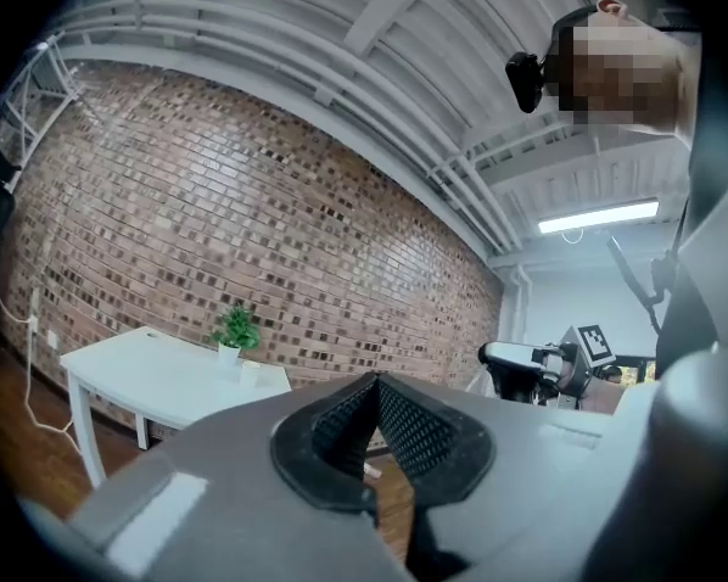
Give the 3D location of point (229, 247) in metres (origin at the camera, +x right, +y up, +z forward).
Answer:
(-0.728, 0.231, 0.862)

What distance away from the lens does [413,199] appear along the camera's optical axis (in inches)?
61.86

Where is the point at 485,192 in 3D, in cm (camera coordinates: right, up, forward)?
(112.2, 91.9, 139.0)

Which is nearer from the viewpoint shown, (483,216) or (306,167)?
(306,167)

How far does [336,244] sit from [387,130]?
97.4 cm

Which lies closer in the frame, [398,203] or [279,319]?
[279,319]

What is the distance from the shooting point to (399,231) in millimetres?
1472

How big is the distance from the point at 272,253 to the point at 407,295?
3.462 feet

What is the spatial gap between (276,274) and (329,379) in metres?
0.742

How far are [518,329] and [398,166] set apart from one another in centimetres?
270.8

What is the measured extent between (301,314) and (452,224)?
1.826m

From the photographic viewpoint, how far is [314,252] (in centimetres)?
111.0

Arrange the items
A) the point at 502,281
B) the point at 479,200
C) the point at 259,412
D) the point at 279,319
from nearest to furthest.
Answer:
the point at 259,412, the point at 279,319, the point at 479,200, the point at 502,281

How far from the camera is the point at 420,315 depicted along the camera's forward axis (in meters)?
1.584

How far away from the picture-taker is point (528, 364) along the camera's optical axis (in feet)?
0.539

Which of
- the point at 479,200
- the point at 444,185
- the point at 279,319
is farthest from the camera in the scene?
the point at 479,200

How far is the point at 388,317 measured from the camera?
139.8 cm

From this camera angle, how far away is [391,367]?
140.8 cm

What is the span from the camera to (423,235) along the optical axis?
1.620 meters

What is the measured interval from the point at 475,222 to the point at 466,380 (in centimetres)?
197.6

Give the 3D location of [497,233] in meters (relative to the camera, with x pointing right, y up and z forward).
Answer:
(1.583, 0.692, 1.829)

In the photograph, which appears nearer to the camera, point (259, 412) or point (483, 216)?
point (259, 412)

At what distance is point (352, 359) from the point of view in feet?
4.047
